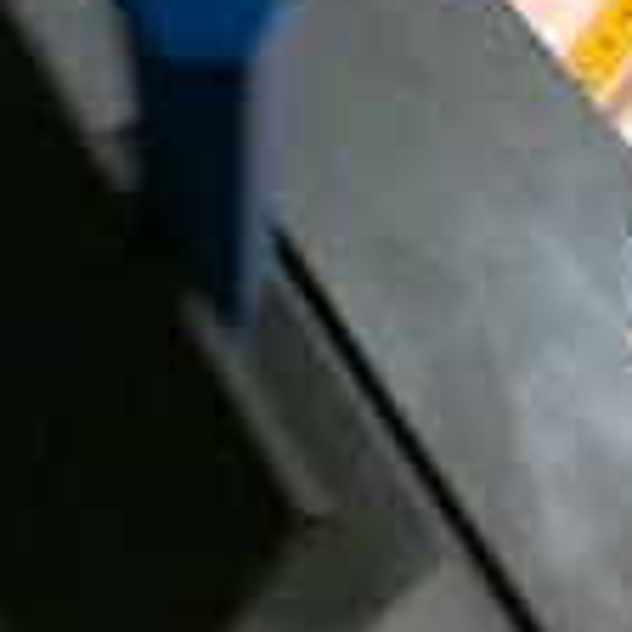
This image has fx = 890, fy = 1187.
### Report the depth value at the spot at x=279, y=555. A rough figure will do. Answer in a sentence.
The spot at x=279, y=555 has a depth from the camera of 0.12 metres.

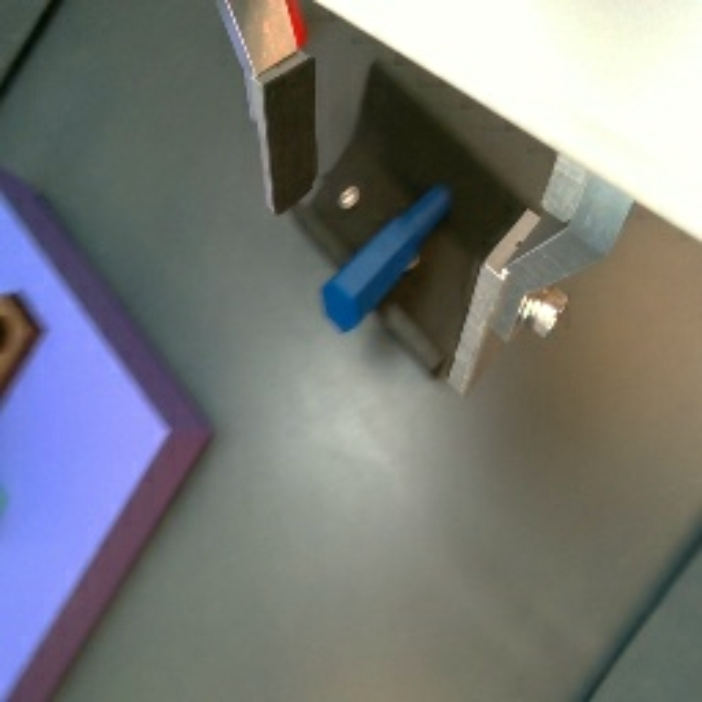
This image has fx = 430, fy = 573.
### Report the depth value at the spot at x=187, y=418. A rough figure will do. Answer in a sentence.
The spot at x=187, y=418 has a depth from the camera of 0.28 metres.

